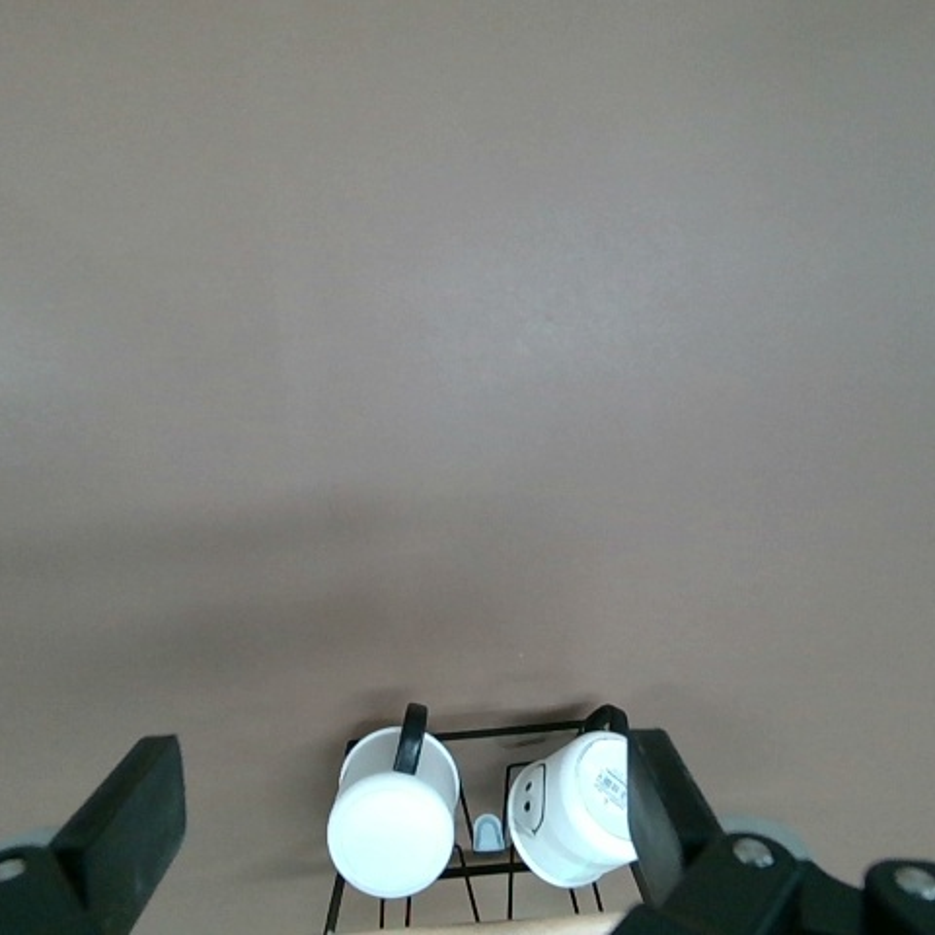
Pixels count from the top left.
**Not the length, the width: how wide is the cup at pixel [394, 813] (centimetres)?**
8.2cm

